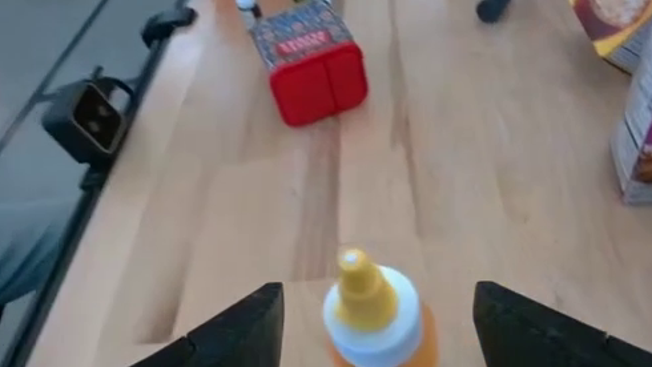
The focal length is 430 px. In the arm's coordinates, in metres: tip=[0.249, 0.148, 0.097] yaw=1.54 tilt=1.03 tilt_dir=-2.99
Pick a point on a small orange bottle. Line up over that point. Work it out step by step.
Small orange bottle: pixel (377, 333)
Spot straight below the gripper: (378, 298)
Gap right in the image ~ -0.003 m
Gap up in the image ~ -0.005 m
Image right, in the arm's axes = (cos(yaw), sin(yaw)) = (cos(1.54), sin(1.54)) = (0.031, 1.000)
Image up, in the arm's axes = (-sin(yaw), cos(yaw)) = (-1.000, 0.031)
Move = gap right * image right + gap up * image up = -0.003 * (0.031, 1.000) + (-0.005) * (-1.000, 0.031) = (0.005, -0.003) m
Target = tip + move = (0.249, 0.148) + (0.005, -0.003) = (0.254, 0.145) m
Length of the move = sqrt(0.005**2 + (-0.003)**2) = 0.006 m
Already lined up (within 0.02 m)? 0.006 < 0.02, so yes
